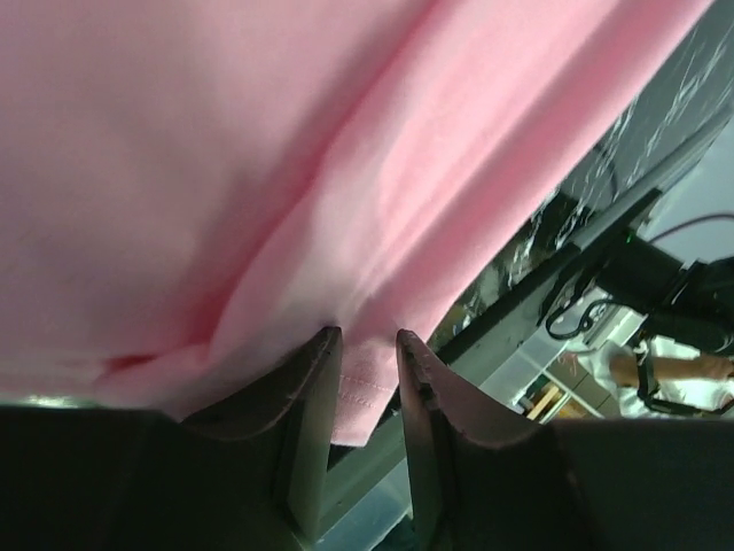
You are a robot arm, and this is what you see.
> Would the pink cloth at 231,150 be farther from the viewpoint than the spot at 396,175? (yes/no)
no
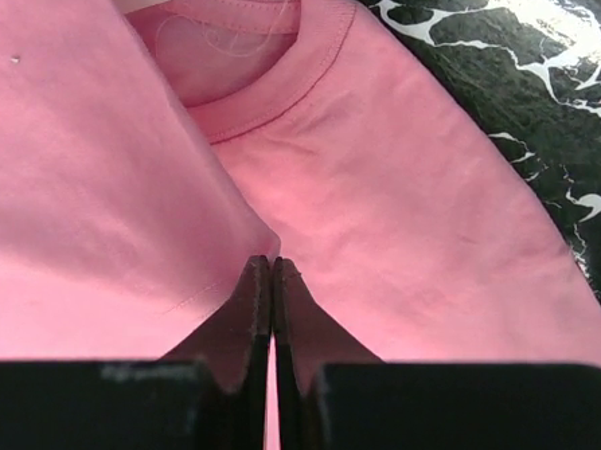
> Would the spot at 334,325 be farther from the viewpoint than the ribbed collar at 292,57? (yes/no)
no
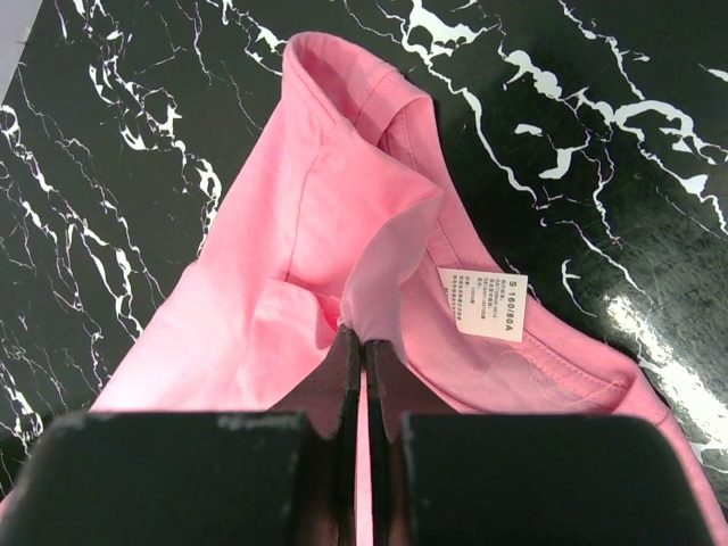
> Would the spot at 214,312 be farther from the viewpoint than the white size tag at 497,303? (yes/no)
yes
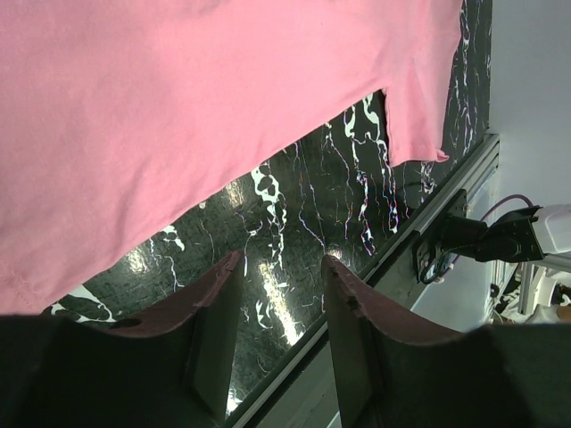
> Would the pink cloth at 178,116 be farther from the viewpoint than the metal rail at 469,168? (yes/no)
no
